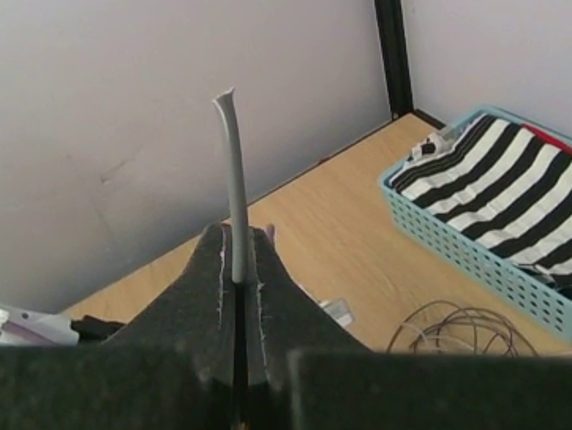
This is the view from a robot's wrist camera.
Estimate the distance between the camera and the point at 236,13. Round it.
84 centimetres.

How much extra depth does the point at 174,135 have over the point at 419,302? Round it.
13 centimetres.

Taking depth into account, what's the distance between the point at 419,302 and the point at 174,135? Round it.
41 centimetres.

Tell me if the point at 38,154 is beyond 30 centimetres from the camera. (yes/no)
Yes.

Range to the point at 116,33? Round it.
77 centimetres.

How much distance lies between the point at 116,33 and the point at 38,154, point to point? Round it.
19 centimetres.

